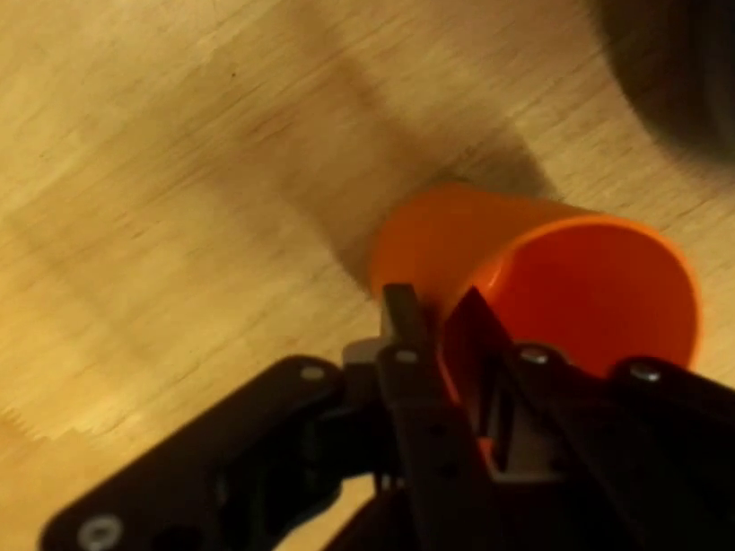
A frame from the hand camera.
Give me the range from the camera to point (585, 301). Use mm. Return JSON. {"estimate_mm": 215}
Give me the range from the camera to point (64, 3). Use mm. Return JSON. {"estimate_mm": 199}
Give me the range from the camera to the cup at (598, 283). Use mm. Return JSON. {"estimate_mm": 209}
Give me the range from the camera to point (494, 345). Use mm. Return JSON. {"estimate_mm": 139}
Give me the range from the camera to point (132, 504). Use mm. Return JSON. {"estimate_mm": 86}
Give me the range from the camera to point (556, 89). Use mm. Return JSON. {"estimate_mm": 229}
